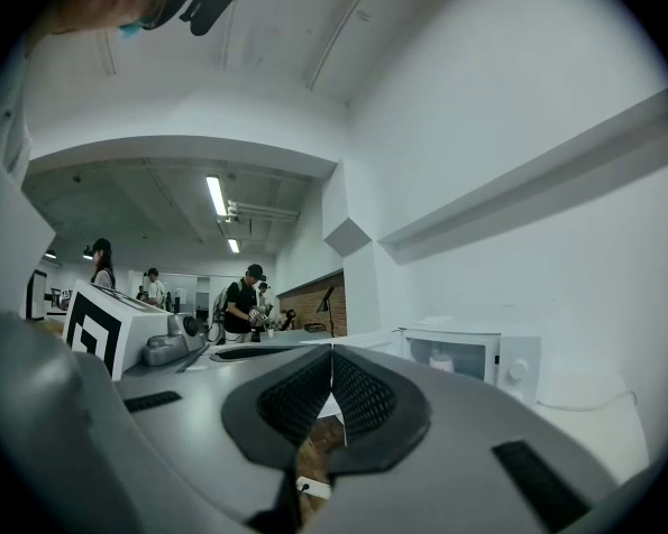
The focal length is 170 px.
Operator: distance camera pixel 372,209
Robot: Pixel 372,209 is at a depth of 41 inches.
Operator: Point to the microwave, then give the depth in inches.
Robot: 464,358, 15 inches
